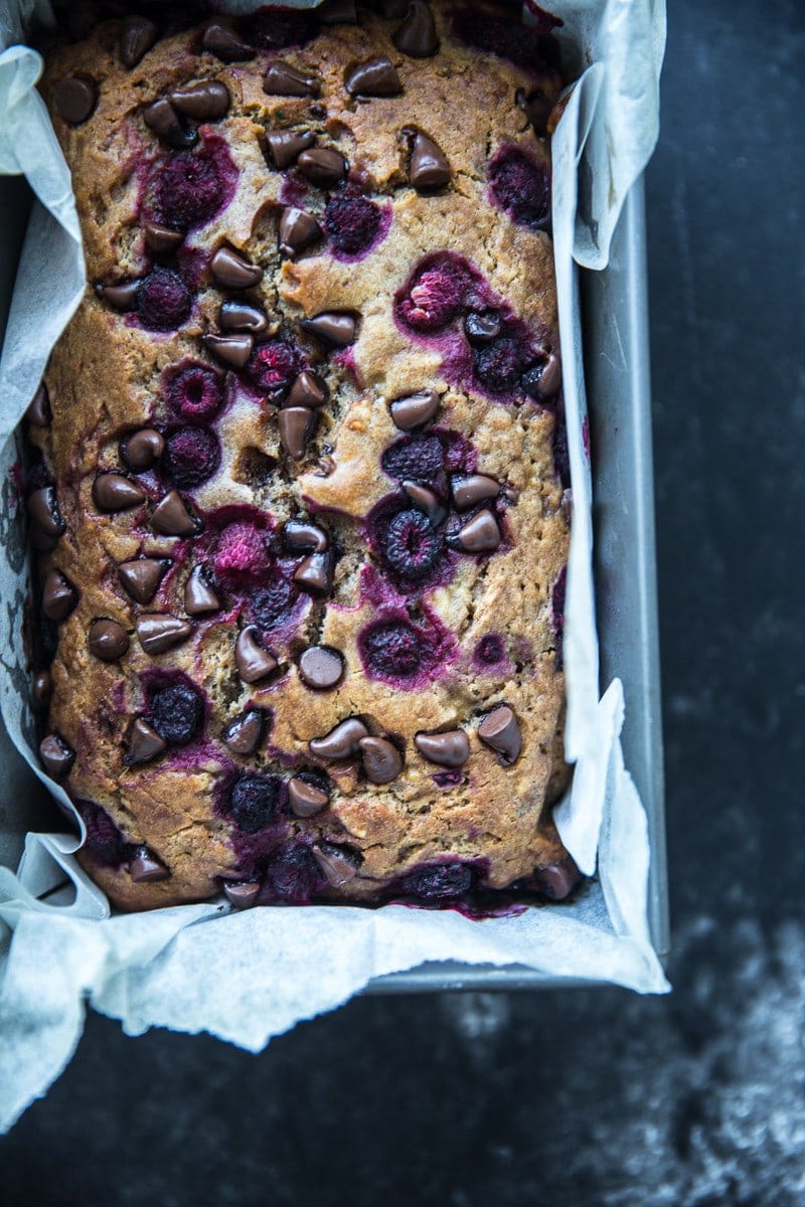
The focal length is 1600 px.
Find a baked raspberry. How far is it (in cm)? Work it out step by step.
Pixel: (520, 187)
Edges: (501, 149), (542, 228)
Size in pixels = √((542 − 501)² + (228 − 149)²) = 89 px
True size ≈ 1.9 cm
Depth = focal length × true size ÷ size in pixels = 1600 × 1.9 ÷ 89 = 34.2 cm
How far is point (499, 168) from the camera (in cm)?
33.8
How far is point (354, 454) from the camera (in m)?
0.335
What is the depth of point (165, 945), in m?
0.337
